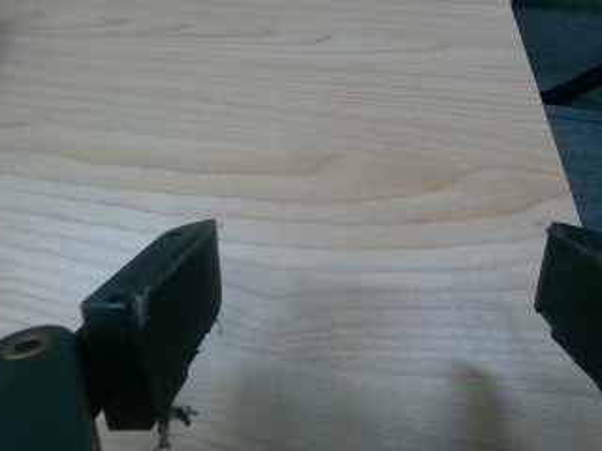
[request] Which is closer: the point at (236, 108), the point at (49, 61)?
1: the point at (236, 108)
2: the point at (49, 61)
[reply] 1
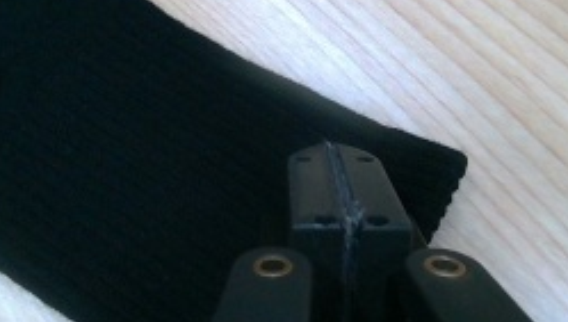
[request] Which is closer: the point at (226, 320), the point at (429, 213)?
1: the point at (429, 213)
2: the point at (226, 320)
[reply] 2
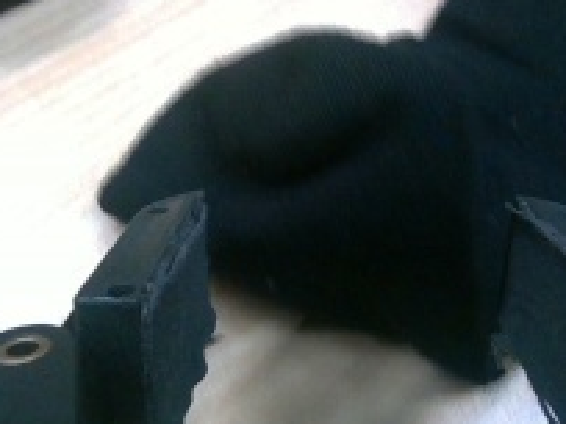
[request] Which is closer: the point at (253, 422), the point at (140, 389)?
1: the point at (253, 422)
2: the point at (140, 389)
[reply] 2
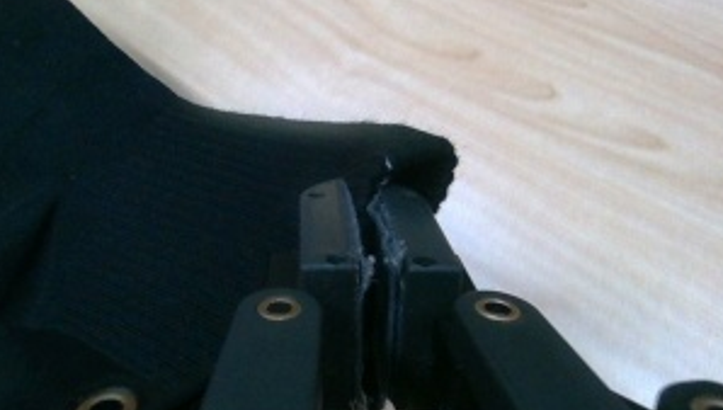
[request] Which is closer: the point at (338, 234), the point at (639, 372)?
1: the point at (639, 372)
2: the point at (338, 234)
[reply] 2
